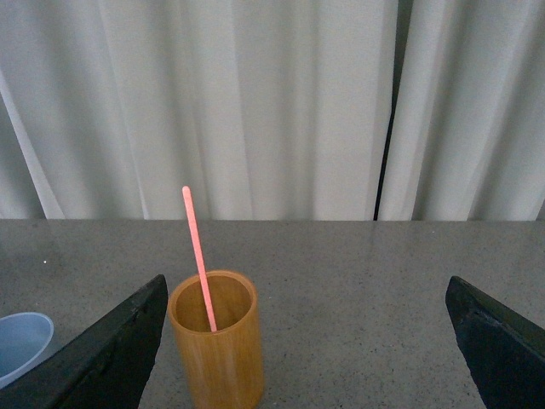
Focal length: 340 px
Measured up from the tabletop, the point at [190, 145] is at 13.6 cm.
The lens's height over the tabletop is 35.0 cm.
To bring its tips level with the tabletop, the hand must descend 27.9 cm.
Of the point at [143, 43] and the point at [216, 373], the point at [216, 373] is lower.
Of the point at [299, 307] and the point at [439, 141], the point at [439, 141] is higher.
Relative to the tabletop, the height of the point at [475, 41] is 30.8 cm.
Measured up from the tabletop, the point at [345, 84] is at 25.1 cm.
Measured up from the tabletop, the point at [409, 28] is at 32.7 cm.
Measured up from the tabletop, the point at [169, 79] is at 25.6 cm.
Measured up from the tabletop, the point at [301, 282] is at 0.0 cm.
